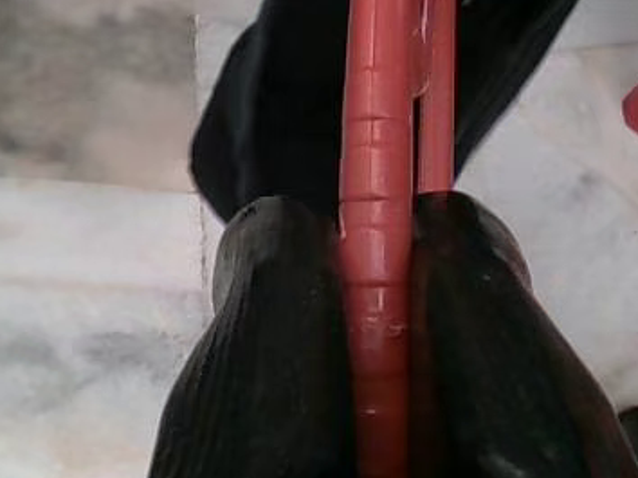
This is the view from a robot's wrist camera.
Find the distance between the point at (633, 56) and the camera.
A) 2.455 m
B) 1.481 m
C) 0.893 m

C

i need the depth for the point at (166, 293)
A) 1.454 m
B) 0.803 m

B

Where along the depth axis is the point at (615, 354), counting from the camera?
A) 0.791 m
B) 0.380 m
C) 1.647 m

A

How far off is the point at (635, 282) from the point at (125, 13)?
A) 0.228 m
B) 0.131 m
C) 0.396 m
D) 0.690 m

D

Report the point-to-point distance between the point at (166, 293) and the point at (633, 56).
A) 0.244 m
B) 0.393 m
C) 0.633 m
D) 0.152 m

C

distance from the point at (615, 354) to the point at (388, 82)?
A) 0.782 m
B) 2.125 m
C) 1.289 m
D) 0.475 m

A

